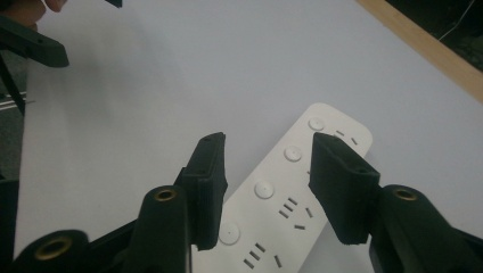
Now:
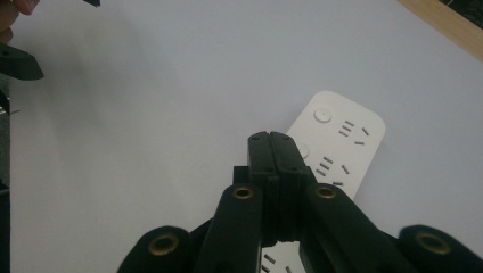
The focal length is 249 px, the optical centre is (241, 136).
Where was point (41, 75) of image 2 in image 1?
[67, 63]
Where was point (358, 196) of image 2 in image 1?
hidden
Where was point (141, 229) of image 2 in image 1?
hidden
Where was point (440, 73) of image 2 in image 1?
[427, 96]
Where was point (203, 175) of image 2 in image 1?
hidden
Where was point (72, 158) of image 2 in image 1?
[80, 147]
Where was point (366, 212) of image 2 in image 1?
hidden
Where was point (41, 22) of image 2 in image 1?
[62, 22]
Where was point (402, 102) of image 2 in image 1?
[391, 120]
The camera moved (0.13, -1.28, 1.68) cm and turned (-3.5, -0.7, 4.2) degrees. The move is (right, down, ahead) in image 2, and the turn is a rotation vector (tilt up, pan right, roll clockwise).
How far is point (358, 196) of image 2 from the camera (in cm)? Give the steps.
Match in image 1: hidden, so can't triangulate
Estimated depth ≈ 21.1 cm
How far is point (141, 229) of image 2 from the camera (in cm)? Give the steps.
Match in image 1: hidden, so can't triangulate
Estimated depth ≈ 19.0 cm
